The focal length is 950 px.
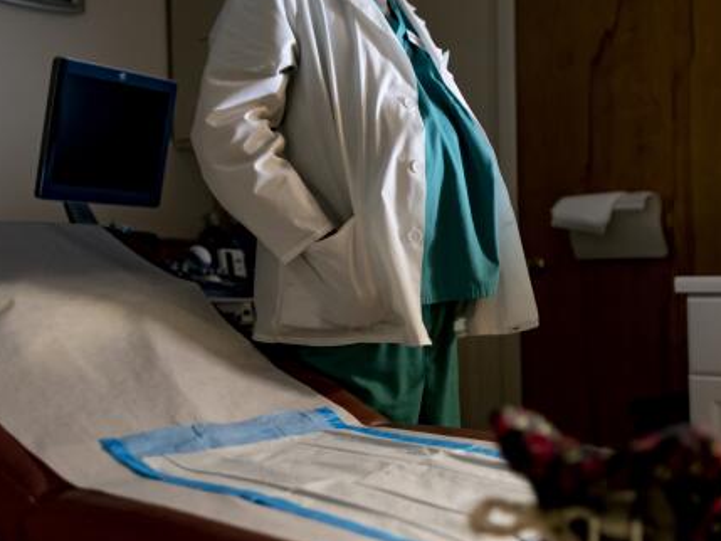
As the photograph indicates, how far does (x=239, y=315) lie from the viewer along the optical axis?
1734 millimetres

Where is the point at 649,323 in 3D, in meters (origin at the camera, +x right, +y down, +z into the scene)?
(0.82, 0.15, 2.71)

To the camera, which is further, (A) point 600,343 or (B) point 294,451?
(A) point 600,343

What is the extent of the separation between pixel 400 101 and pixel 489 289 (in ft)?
1.13

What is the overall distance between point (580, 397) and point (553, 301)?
0.30 meters

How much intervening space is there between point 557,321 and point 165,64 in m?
1.90

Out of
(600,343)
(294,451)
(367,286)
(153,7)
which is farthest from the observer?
(153,7)

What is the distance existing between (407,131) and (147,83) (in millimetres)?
765

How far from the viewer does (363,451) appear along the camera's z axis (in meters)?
1.18

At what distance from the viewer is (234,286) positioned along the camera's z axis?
6.07ft

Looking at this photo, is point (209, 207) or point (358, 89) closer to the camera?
point (358, 89)

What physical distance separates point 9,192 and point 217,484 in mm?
2483

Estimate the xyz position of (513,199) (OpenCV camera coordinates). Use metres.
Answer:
(0.48, -0.23, 3.02)

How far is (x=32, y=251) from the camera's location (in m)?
1.67

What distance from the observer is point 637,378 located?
2.74 m

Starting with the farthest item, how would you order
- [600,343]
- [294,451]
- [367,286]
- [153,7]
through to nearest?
[153,7] > [600,343] > [367,286] > [294,451]

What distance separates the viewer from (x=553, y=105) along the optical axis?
293 cm

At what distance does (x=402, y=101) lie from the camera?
1507 millimetres

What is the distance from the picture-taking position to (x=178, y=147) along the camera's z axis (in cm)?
377

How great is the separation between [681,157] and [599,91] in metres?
0.33

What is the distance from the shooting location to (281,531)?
0.85m

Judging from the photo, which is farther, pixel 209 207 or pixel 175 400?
pixel 209 207

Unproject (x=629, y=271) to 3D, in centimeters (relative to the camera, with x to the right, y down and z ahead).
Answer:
(77, 0, 276)
